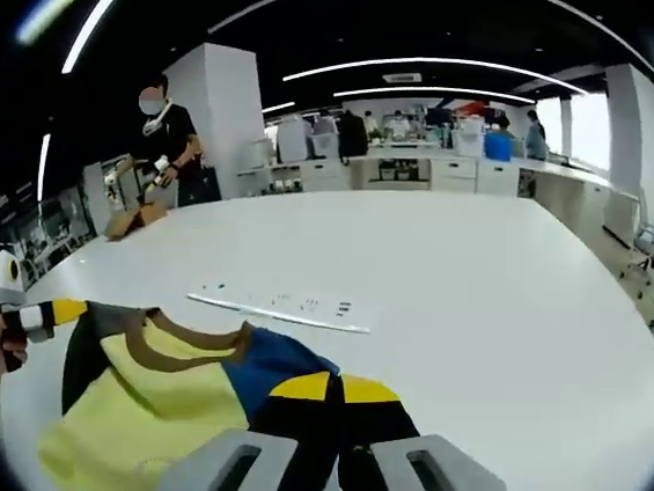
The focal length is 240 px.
The image puts the flat template located at (280, 306) at a depth of 302 millimetres.
The estimated depth of the white tabletop located at (471, 294) from the camera is 264 millimetres.
Relative to the camera, the point at (389, 242) sits at a depth of 426 millimetres.
The point at (220, 281) sits 377 millimetres from the camera.
Seen from the camera, the point at (342, 146) lies further off than the point at (169, 256) by about 1513 millimetres.
The image puts the point at (477, 337) at a depth of 203 millimetres.
In camera coordinates, the point at (535, 293) has a depth of 232 millimetres.
